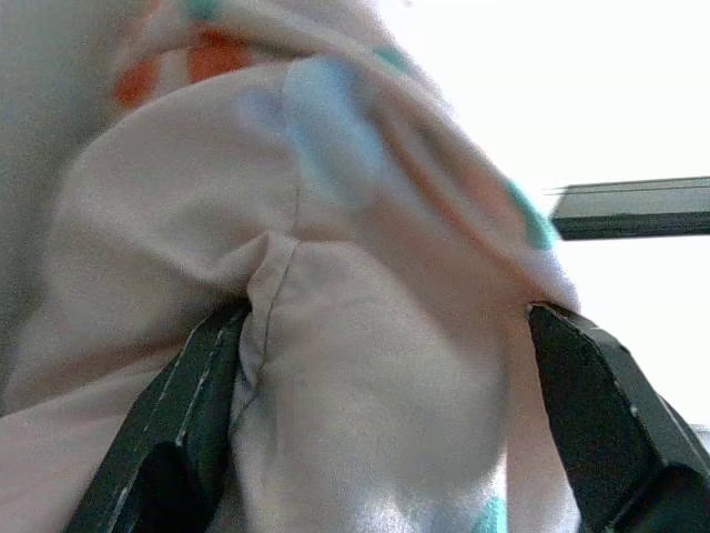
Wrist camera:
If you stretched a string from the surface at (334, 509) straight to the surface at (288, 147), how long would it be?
6.9 cm.
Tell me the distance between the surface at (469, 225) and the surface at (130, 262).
7.2 cm.
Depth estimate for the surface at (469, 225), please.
9.9 cm.
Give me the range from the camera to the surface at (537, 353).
10.2 cm.
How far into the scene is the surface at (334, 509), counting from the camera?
7.2 cm.
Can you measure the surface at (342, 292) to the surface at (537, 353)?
4.8 cm.
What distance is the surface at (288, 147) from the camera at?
9.4 cm.
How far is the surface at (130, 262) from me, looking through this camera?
9.1 cm.
